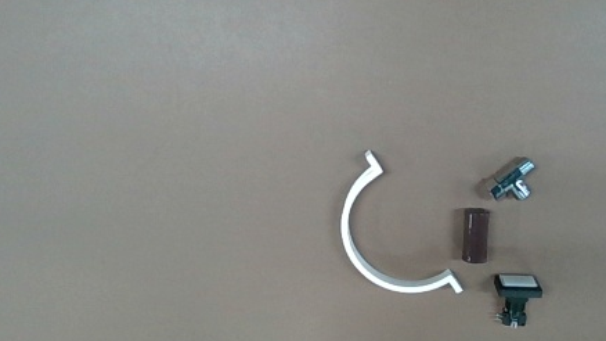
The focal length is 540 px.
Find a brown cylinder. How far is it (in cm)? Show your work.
Location: (475, 252)
Opposite edges: (474, 262), (476, 208)
Apparent size = sqrt((476 - 474)^2 + (262 - 208)^2) = 54 px
True size ≈ 6.4 cm
Depth = focal length * true size / apparent size = 540 * 6.4 / 54 = 64.0 cm
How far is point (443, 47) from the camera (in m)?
0.611
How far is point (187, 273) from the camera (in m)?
0.678
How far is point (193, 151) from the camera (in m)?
0.649
